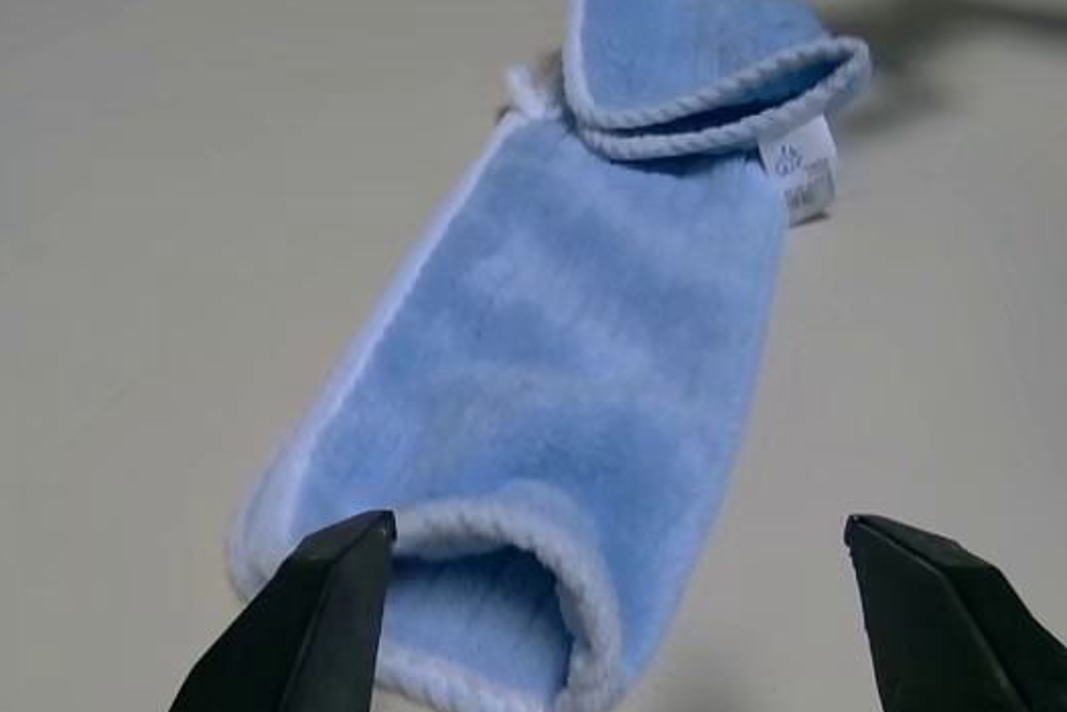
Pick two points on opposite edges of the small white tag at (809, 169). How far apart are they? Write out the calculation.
Actual size ≈ 1.7 cm
Edges: (779, 183), (836, 158)
Size in the image = √((836 - 779)² + (183 - 158)²) = 62 px
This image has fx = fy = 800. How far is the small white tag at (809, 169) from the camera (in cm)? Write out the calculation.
Depth = focal length · actual size / size in the image = 800 · 1.7 / 62 = 21.9 cm
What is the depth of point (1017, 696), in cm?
7.7
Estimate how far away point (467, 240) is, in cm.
20.2
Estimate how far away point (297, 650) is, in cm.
8.0
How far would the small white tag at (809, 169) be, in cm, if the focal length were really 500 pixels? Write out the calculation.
Depth = focal length · actual size / size in the image = 500 · 1.7 / 62 = 13.7 cm
